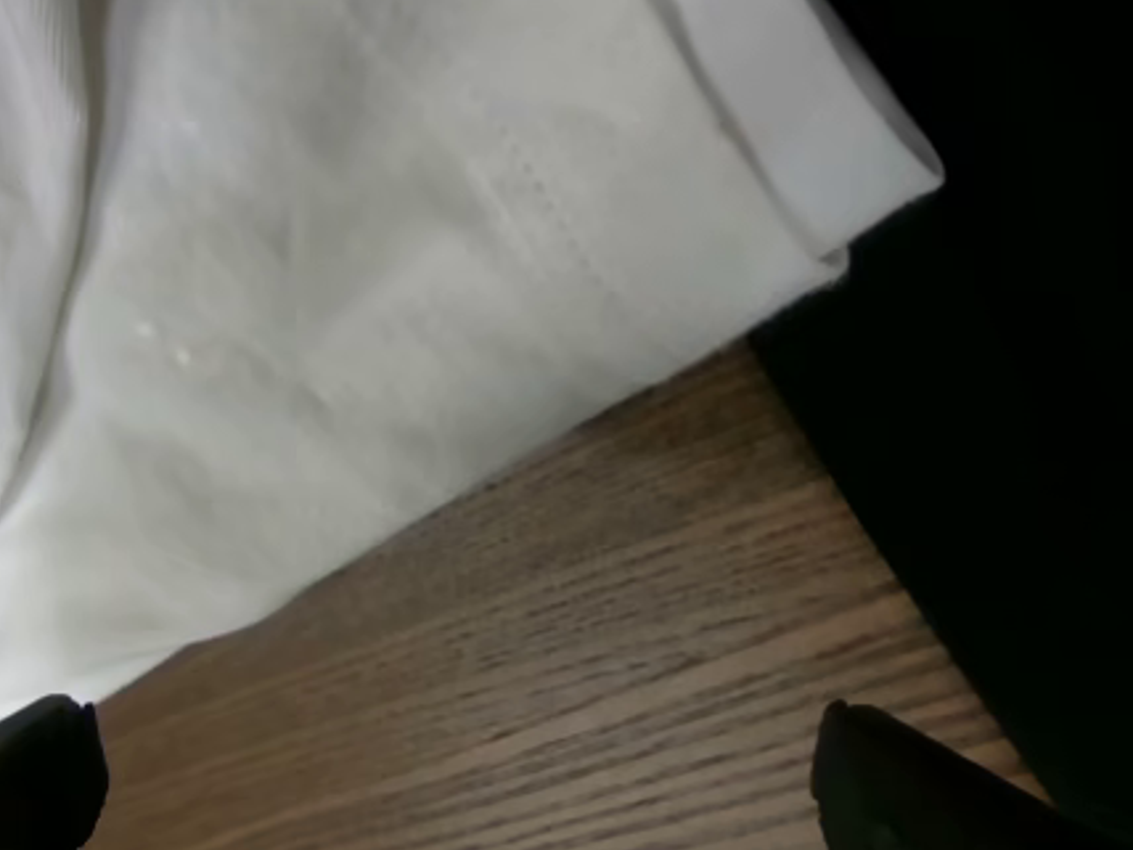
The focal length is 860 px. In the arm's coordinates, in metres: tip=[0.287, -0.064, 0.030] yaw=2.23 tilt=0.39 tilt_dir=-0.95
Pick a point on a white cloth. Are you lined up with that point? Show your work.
White cloth: at (398, 202)
Going straight down, the gripper lands at: (566, 549)
Offset right in the picture: about -0.027 m
Offset up in the picture: about 0.050 m
Picture right, in the arm's axes = (cos(yaw), sin(yaw)) = (cos(2.23), sin(2.23)) = (-0.612, 0.790)
Picture up, in the arm's axes = (-sin(yaw), cos(yaw)) = (-0.790, -0.612)
Move = offset right * picture right + offset up * picture up = -0.027 * (-0.612, 0.790) + 0.050 * (-0.790, -0.612) = (-0.023, -0.052) m
New position = tip + move = (0.287, -0.064) + (-0.023, -0.052) = (0.264, -0.116) m
Length of the move = sqrt((-0.023)^2 + (-0.052)^2) = 0.057 m
Lined up (within 0.02 m)? 0.057 >= 0.02, so no
